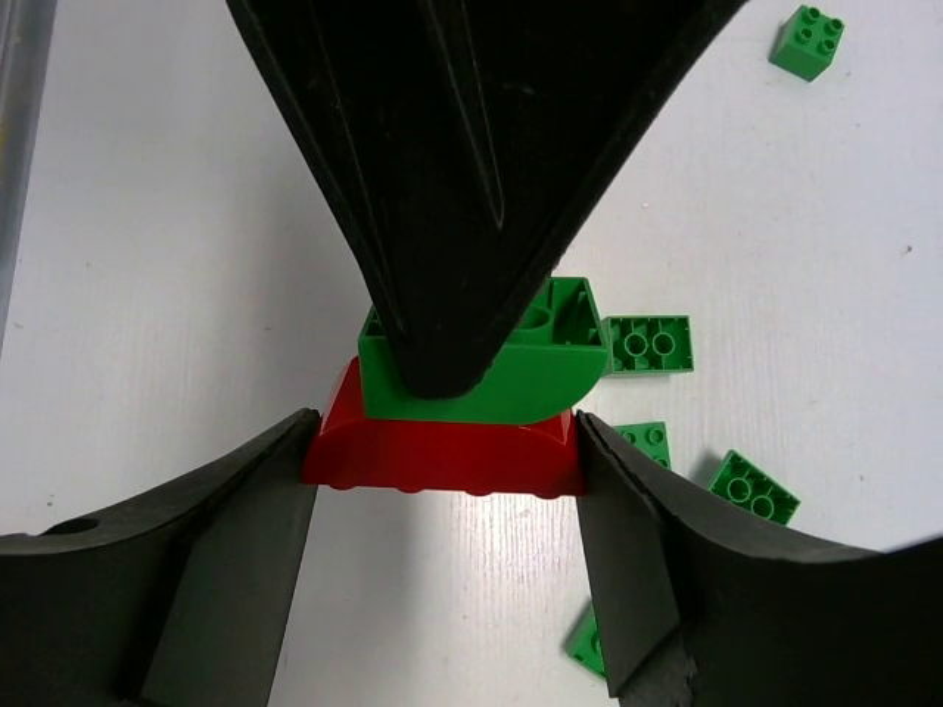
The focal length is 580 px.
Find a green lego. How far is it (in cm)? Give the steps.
Position in the image: (806, 44)
Edge pixels: (781, 30), (834, 55)
Size in the image = sqrt((834 - 781)**2 + (55 - 30)**2) = 59 px
Actual size ~ 3.7 cm
Distance = focal length * actual size / size in the image = 580 * 3.7 / 59 = 36.4 cm
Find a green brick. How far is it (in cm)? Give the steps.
Position in the image: (646, 345)
Edge pixels: (648, 318), (649, 374)
Size in the image = sqrt((649 - 648)**2 + (374 - 318)**2) = 56 px
Actual size ~ 3.2 cm
Distance = focal length * actual size / size in the image = 580 * 3.2 / 56 = 33.1 cm
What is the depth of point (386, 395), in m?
0.115
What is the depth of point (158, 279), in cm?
31.2
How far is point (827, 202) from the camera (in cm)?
36.7
